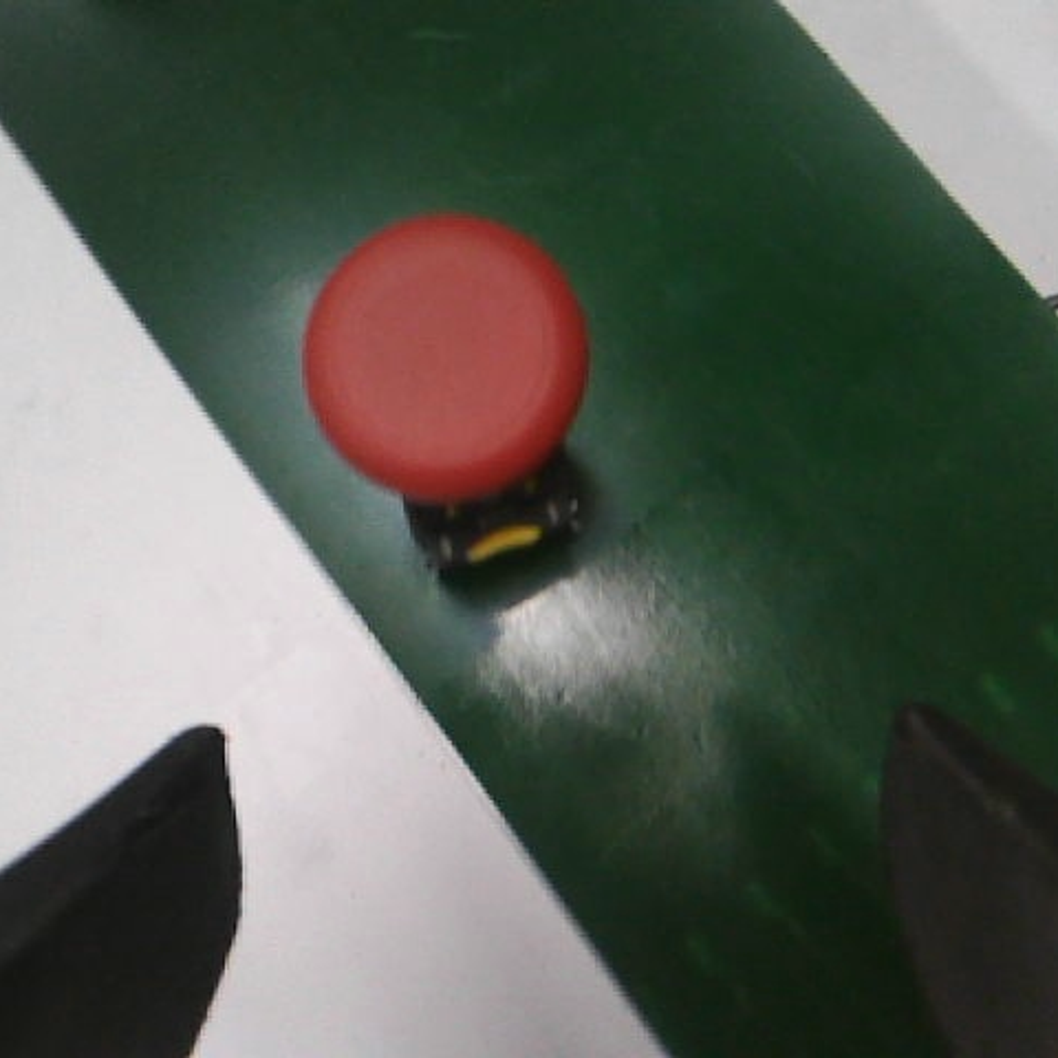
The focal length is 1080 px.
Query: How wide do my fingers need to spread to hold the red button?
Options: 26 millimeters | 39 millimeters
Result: 39 millimeters
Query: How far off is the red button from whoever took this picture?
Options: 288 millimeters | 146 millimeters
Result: 146 millimeters
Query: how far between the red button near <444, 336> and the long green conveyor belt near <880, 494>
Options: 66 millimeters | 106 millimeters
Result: 106 millimeters
